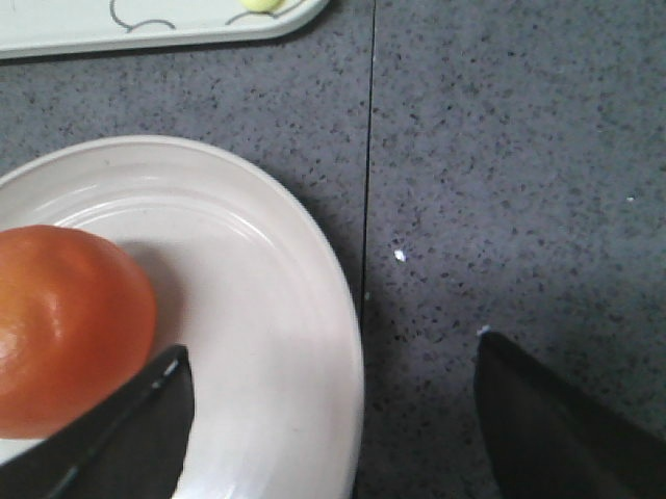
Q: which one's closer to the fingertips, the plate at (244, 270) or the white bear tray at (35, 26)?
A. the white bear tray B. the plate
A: B
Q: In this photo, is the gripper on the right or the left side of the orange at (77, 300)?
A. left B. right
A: B
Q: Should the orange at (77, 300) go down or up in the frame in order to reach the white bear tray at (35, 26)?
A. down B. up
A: B
